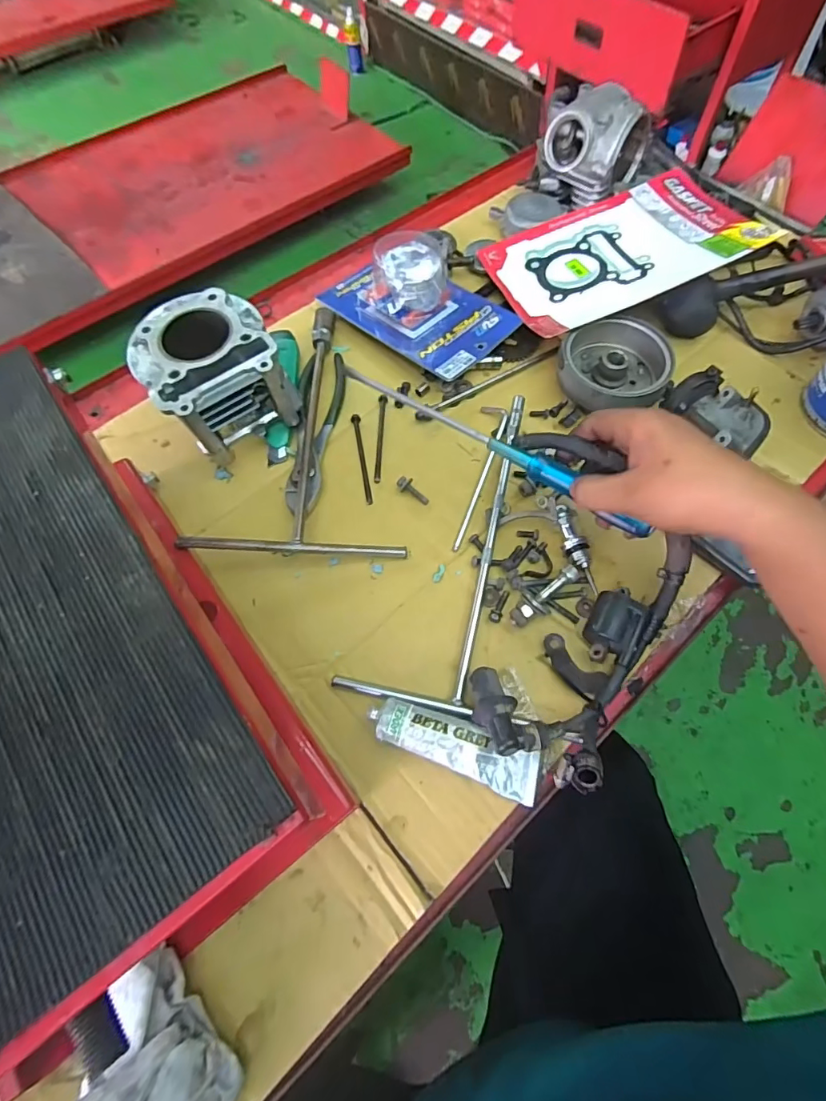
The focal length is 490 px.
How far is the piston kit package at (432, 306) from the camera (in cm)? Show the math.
Opposite edges: (376, 243), (486, 357)
Real span across the view ~ 17.2 cm
Span in pixels = sqrt((486 - 376)**2 + (357 - 243)**2) = 158 px
Depth = focal length * real span / span in pixels = 490 * 17.2 / 158 = 53.3 cm
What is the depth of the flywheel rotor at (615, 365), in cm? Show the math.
Opposite edges: (557, 365), (675, 365)
Real span across the view ~ 11.9 cm
Span in pixels = 675 - 557 = 118 px
Depth = focal length * real span / span in pixels = 490 * 11.9 / 118 = 49.4 cm
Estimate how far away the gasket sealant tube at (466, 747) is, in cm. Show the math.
Opposite edges: (369, 716), (538, 780)
Real span across the view ~ 13.1 cm
Span in pixels = sqrt((538 - 369)**2 + (780 - 716)**2) = 181 px
Depth = focal length * real span / span in pixels = 490 * 13.1 / 181 = 35.5 cm
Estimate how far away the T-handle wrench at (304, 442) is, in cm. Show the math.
Opposite edges: (320, 308), (318, 556)
Real span across the view ~ 24.4 cm
Span in pixels = sqrt((320 - 318)**2 + (556 - 308)**2) = 248 px
Depth = focal length * real span / span in pixels = 490 * 24.4 / 248 = 48.2 cm
